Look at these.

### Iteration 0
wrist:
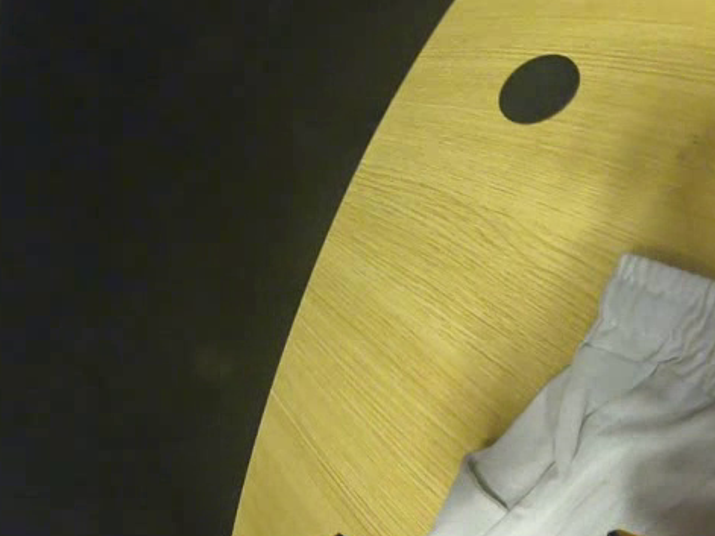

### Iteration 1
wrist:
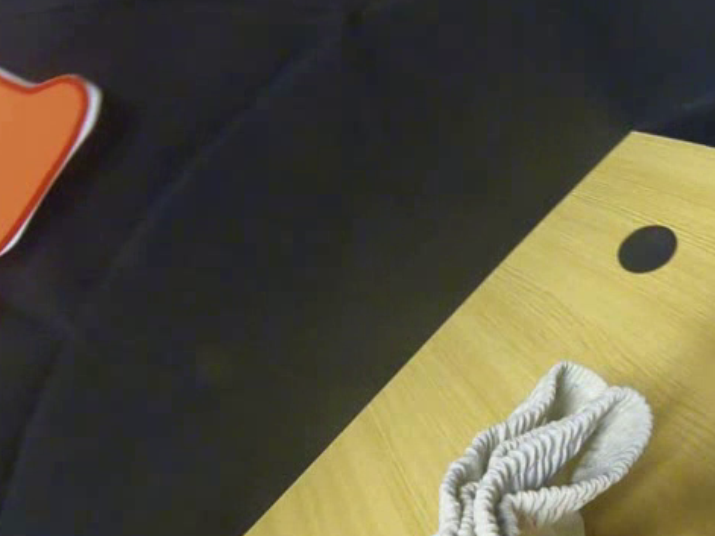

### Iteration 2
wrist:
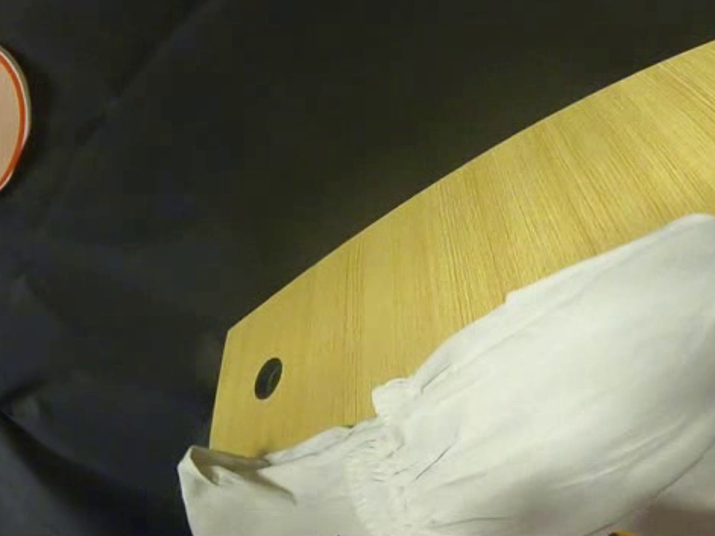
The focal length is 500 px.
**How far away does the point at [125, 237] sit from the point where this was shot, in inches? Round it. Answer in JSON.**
{"value_in": 20}

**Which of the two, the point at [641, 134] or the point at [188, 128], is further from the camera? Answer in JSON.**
{"value": "point at [188, 128]"}

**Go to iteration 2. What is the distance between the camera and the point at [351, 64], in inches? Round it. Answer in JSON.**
{"value_in": 16}

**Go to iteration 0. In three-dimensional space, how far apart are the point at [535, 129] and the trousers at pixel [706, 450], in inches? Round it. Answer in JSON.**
{"value_in": 9}

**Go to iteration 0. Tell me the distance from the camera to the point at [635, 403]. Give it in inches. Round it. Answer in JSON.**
{"value_in": 7}

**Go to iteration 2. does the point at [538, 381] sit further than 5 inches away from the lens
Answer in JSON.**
{"value": true}

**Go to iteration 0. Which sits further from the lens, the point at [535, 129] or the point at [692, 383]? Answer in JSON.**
{"value": "point at [535, 129]"}

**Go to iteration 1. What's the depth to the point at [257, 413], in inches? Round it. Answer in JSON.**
{"value_in": 19}

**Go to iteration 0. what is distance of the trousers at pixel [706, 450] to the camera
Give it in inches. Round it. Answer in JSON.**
{"value_in": 5}

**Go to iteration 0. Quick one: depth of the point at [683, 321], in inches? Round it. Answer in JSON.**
{"value_in": 6}

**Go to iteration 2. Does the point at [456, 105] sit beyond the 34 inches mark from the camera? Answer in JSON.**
{"value": false}

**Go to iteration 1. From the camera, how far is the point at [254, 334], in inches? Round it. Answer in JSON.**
{"value_in": 18}

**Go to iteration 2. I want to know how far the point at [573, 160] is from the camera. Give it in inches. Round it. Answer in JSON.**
{"value_in": 16}

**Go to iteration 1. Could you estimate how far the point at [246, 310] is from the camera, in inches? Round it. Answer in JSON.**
{"value_in": 17}

